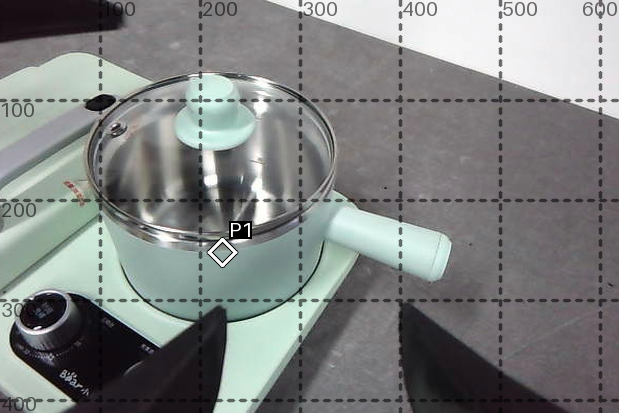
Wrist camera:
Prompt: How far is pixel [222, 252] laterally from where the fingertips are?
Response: Left by 2.0in.

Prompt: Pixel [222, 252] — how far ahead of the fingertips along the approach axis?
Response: 5.1in.

